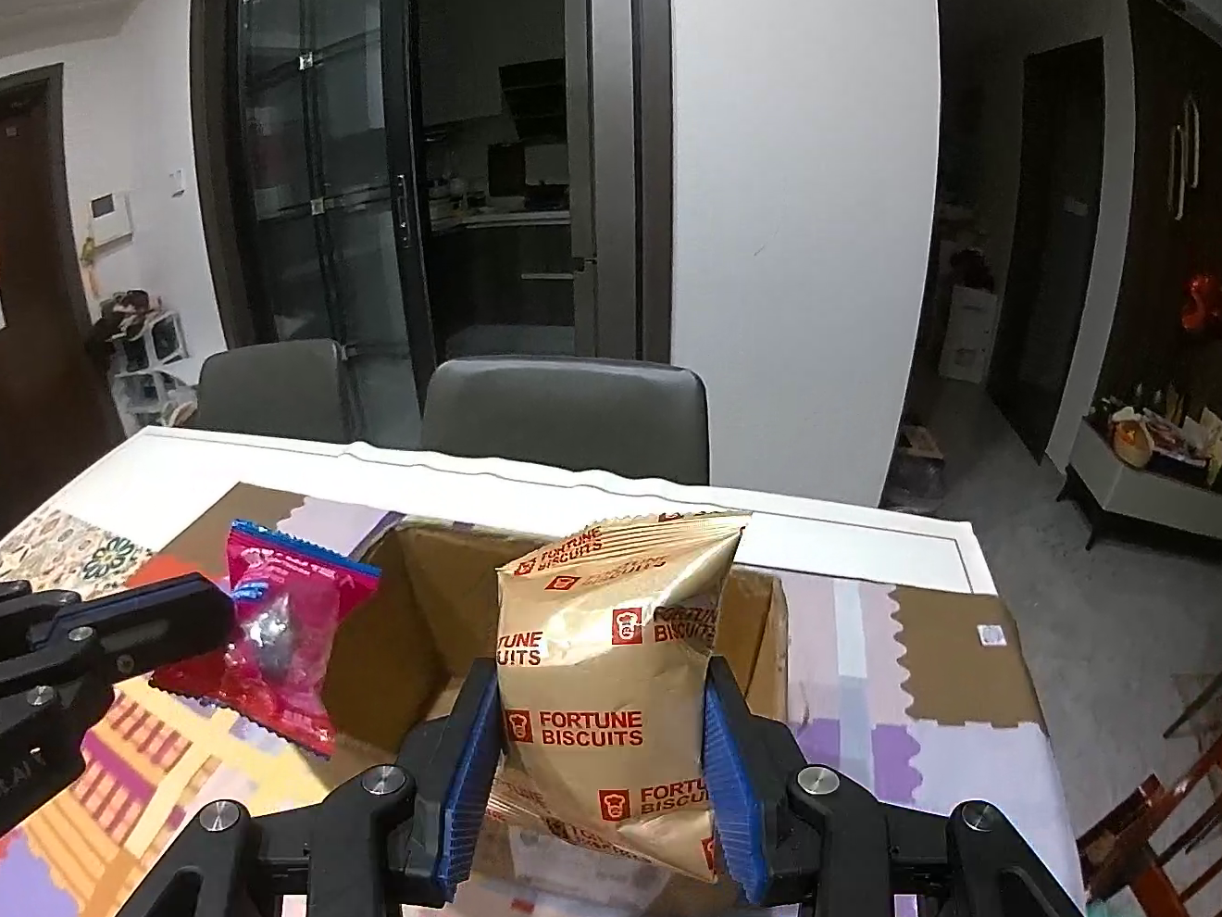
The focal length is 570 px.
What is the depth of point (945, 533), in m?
0.567
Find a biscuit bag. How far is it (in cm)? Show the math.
Pixel: (607, 619)
Edges: (498, 675), (702, 694)
Apparent size = √((702 - 498)² + (694 - 675)²) = 205 px
Actual size ≈ 3.9 cm
Depth = focal length · actual size / apparent size = 570 · 3.9 / 205 = 10.8 cm
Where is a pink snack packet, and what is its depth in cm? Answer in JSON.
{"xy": [293, 590], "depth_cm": 15.8}
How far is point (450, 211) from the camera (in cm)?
327.1
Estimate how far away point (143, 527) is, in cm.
61.7
